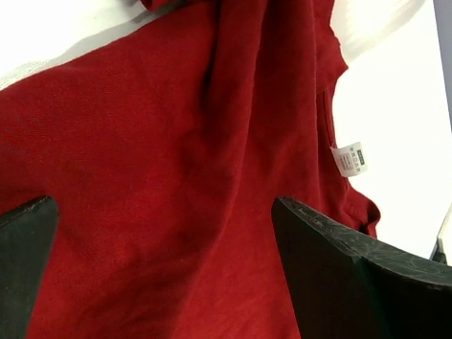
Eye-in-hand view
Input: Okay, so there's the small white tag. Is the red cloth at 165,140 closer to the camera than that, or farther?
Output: Closer
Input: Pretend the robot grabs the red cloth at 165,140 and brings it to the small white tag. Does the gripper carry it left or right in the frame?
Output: Right
